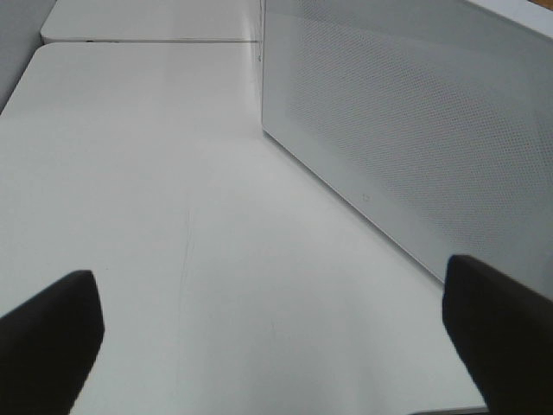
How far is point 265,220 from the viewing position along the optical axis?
465 mm

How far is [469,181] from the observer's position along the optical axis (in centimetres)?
33.1

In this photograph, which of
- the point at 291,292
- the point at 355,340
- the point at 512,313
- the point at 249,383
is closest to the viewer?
the point at 512,313

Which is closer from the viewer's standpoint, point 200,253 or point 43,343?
point 43,343

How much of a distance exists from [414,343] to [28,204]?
0.421m

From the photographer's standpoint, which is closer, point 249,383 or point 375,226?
point 249,383

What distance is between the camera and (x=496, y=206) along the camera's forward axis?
321 millimetres

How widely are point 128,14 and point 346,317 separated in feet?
2.187

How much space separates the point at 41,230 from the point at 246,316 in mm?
237

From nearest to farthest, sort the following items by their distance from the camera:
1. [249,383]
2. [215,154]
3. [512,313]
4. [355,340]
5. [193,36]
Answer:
[512,313], [249,383], [355,340], [215,154], [193,36]

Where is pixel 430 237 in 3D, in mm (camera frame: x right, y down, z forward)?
(143, 45, 394)

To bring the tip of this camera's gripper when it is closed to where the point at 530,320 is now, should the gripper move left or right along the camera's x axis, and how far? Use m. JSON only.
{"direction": "right", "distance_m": 0.051}

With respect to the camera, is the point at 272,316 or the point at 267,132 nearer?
the point at 272,316

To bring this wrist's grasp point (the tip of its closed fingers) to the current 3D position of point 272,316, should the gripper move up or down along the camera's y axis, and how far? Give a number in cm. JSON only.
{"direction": "down", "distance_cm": 8.5}

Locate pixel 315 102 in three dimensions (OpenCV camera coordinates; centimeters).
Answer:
(4.2, -8.9, 44.1)

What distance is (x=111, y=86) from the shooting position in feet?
2.051

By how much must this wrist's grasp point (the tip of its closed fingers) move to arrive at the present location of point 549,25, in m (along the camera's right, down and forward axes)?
(0.159, -0.126, 0.128)

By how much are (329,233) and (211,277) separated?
0.436 ft

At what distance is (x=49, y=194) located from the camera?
1.583ft

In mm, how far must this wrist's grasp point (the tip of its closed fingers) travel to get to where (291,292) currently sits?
295

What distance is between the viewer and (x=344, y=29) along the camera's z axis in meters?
0.365

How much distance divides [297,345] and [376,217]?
157 mm

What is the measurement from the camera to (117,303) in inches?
15.54

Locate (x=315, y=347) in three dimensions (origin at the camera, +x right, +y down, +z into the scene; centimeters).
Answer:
(3.6, 13.8, 37.1)

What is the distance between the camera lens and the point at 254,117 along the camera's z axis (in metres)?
0.586

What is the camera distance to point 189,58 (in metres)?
0.683

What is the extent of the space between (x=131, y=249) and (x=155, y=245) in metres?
0.024
